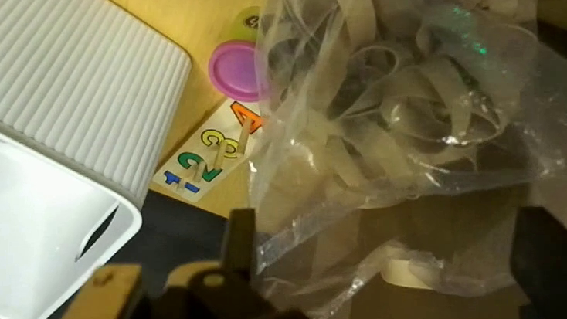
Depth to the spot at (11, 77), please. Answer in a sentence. The spot at (11, 77) sits about 34.4cm away.
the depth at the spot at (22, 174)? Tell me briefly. Approximately 60.3cm.
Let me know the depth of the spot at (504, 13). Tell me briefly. Close to 24.0cm.
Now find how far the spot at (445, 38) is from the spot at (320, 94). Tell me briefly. Around 5.6cm, point to point.
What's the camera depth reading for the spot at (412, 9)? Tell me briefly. 23.7cm or so.
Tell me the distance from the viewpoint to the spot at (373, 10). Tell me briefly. Roughly 24.0cm.
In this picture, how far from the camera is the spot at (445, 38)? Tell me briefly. 23.2cm.
